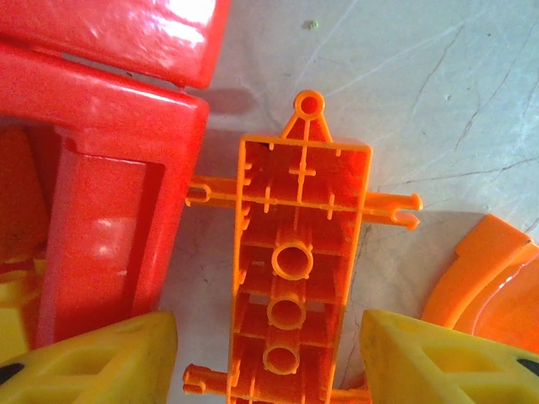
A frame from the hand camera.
If the orange arch at column 497, row 279 were knocked straight sideways toward the farther of the photo's left and right edges, which edge would it head for, left or right?
left
A vertical partition drawn in the image halfway between the orange brick at column 299, row 269 and the orange arch at column 497, row 279 splits the picture in two. Which part holds the orange arch at column 497, row 279: left or right?
right
